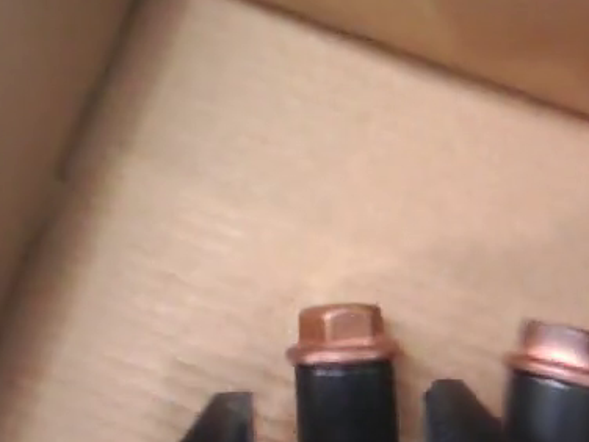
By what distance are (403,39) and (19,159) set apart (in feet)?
0.20

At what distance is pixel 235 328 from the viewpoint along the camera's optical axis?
0.420 feet

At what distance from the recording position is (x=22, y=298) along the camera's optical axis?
130mm

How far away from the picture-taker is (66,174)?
13.2 cm

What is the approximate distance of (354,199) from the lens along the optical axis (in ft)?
0.42

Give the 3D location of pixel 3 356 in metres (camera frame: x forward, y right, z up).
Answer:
(0.131, -0.048, -0.022)

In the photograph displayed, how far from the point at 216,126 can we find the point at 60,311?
0.04 metres

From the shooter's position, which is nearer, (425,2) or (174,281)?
(425,2)

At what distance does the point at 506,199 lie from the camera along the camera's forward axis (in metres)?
0.13

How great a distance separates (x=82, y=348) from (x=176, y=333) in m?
0.02

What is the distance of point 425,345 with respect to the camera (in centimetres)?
12.7

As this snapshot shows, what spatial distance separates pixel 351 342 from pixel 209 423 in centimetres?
2.3

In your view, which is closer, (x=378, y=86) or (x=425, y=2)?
(x=425, y=2)

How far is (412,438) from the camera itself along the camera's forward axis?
0.406 ft

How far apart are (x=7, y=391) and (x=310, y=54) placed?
7.6cm

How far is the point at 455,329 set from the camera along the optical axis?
0.13 metres

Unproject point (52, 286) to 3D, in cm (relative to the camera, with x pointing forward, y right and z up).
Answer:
(13.2, -4.1, -1.1)

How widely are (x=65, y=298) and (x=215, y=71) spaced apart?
0.151 ft

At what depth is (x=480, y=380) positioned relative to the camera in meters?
0.12

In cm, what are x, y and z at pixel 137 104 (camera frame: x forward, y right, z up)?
(13.4, -2.7, 2.0)

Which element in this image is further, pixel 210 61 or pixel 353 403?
pixel 210 61
